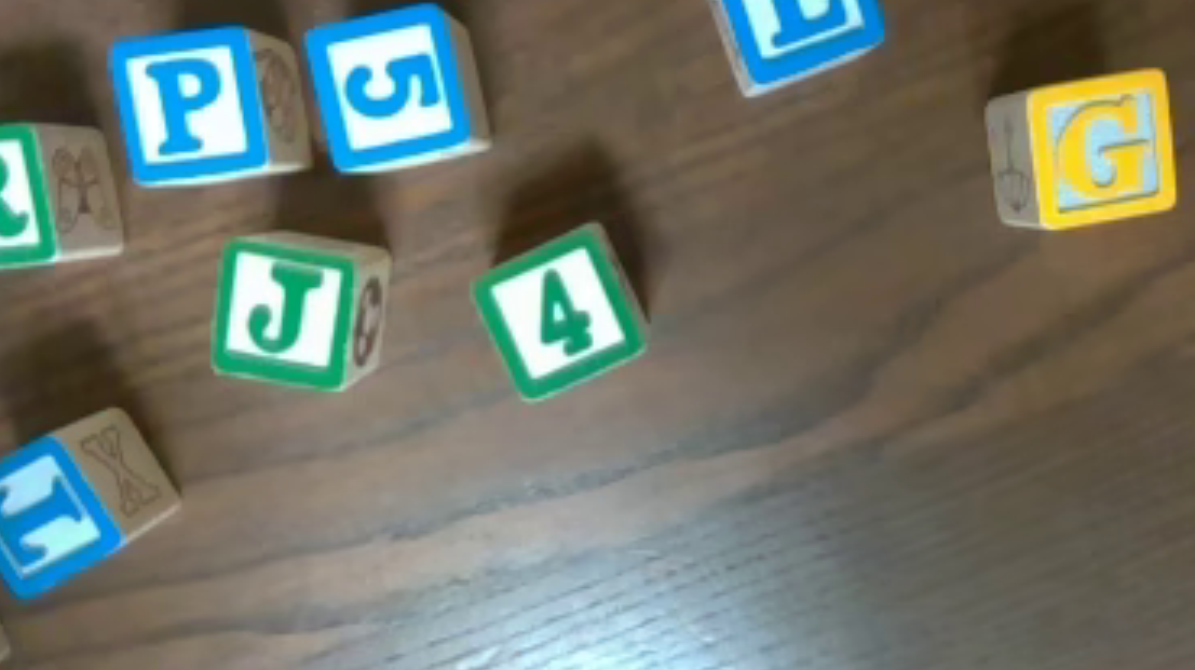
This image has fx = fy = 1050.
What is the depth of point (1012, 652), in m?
0.276
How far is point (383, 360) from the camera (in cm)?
26.2
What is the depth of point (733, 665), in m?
0.277
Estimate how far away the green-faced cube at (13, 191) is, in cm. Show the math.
True size ≈ 2.9 cm
Edges: (5, 128), (23, 266)
Size in pixels = √((23 − 5)² + (266 − 128)²) = 139 px
Distance from the camera = focal length × true size ÷ size in pixels = 1050 × 2.9 ÷ 139 = 21.9 cm
